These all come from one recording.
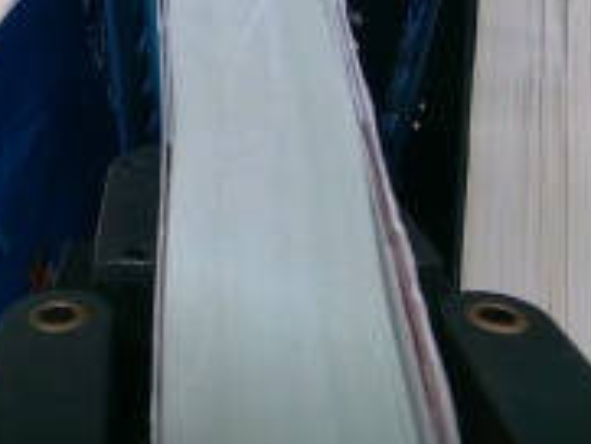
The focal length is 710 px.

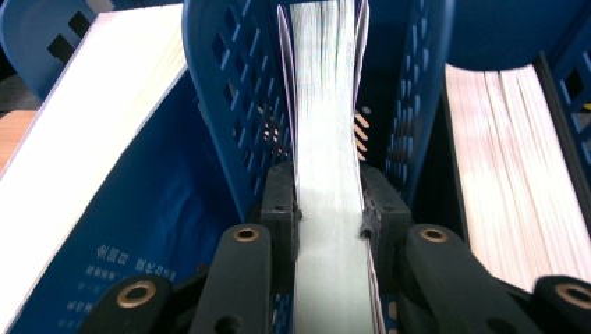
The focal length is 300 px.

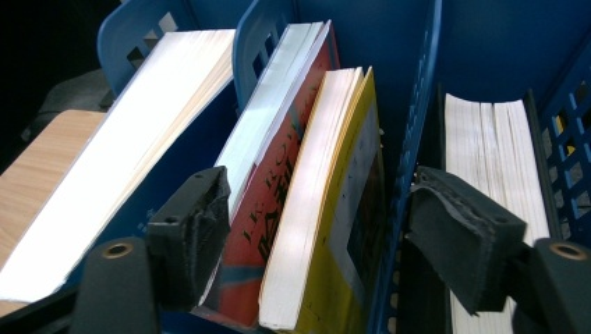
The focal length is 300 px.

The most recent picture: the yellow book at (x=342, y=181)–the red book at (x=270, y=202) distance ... 40mm
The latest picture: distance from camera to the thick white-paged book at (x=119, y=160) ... 139mm
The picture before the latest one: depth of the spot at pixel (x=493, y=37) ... 165mm
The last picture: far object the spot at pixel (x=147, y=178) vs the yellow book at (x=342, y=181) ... the yellow book at (x=342, y=181)
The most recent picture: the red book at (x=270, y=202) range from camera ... 141mm
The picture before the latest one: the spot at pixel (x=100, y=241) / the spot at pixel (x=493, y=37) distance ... 214mm
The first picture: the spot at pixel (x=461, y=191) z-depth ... 193mm
